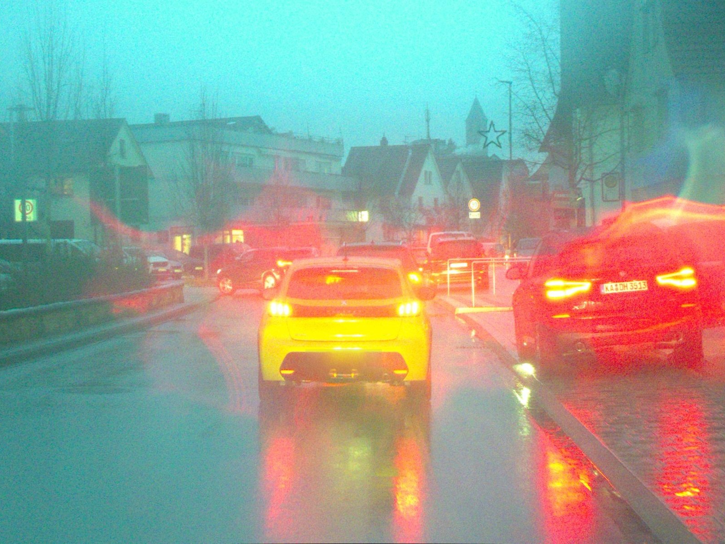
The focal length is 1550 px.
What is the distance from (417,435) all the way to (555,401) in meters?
1.48

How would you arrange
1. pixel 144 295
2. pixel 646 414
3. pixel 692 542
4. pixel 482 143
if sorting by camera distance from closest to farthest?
pixel 692 542, pixel 646 414, pixel 144 295, pixel 482 143

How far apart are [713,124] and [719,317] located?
18488 mm

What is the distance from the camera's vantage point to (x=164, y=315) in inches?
1323

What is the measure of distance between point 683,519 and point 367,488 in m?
6.05

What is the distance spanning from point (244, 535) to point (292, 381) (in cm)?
634

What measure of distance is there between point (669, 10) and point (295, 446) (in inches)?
1036

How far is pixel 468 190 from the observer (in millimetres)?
77482

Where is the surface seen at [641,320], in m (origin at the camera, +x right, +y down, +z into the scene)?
(3.07, 0.53, 17.05)

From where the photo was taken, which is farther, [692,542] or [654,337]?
[654,337]

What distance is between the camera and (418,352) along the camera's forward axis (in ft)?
47.8

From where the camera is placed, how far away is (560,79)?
22818 mm

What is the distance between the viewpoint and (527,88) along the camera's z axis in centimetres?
2216

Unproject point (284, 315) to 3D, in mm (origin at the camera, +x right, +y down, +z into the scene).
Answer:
(-743, 406, 14719)

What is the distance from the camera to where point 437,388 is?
1464 centimetres

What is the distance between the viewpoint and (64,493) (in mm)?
9660

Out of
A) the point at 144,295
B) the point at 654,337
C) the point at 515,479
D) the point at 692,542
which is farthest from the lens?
the point at 144,295

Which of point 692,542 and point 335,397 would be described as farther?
point 335,397

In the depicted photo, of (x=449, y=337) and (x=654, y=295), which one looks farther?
(x=654, y=295)

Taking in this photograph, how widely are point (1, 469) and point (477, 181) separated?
6740 cm

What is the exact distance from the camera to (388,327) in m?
14.6

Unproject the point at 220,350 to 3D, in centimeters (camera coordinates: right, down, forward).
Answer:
(-133, 73, 1455)

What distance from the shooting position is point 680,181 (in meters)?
37.3
